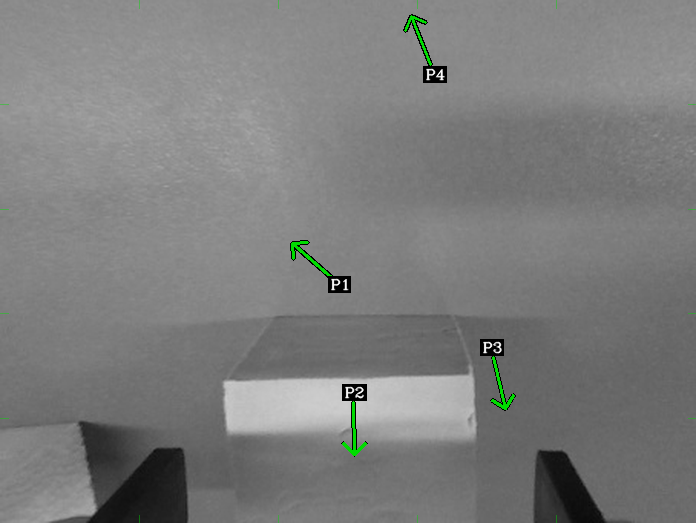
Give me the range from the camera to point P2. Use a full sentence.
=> From where the picture was taken, point P2 is about 14.6cm away.
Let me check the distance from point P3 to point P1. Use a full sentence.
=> The 3D distance between point P3 and point P1 comes to 9.4cm.
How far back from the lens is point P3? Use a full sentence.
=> The camera sees point P3 at a depth of 20.5cm.
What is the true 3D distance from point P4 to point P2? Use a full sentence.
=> The real-world distance between point P4 and point P2 is approximately 13.1cm.
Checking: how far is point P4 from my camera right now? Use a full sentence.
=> The distance from the camera to point P4 is 18.4cm.
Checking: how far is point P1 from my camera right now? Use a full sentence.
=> The distance between the lens and point P1 is 20.0cm.
